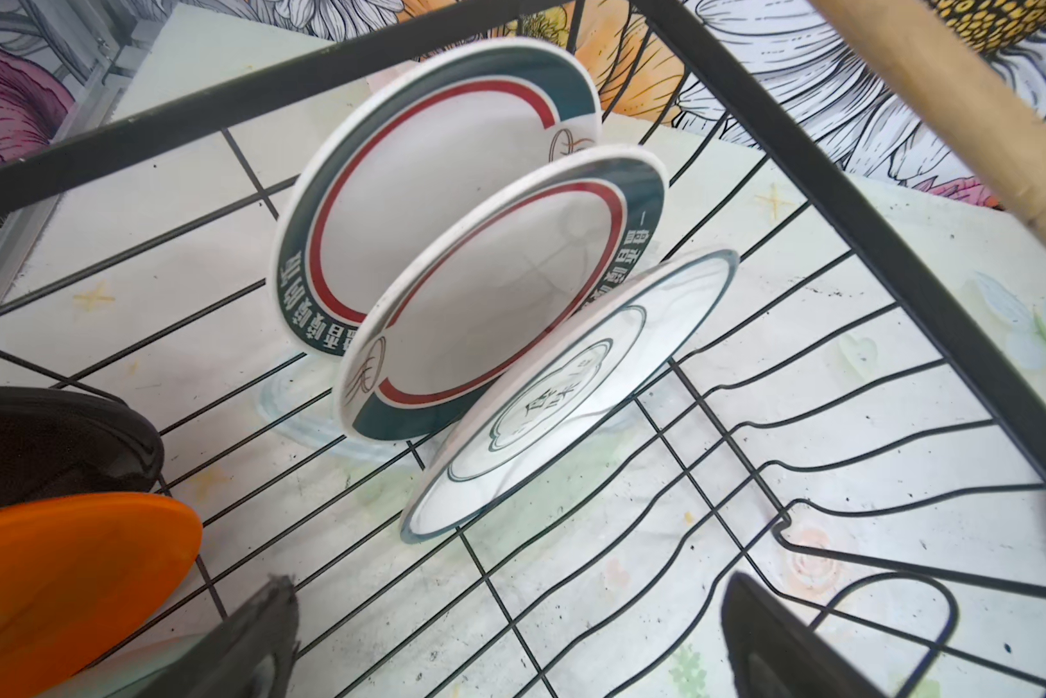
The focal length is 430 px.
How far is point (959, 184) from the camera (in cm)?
40.9
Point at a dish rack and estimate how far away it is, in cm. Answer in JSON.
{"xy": [731, 473], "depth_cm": 29.4}
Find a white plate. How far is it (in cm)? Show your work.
Pixel: (496, 106)
Endpoints: (272, 295), (564, 51)
Size in the image = sqrt((564 - 272)^2 + (295 - 51)^2) = 381 px
Physical size ≈ 14.3 cm
Distance = focal length * physical size / size in the image = 430 * 14.3 / 381 = 16.1 cm
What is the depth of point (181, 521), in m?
0.191
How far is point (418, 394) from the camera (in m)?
0.216
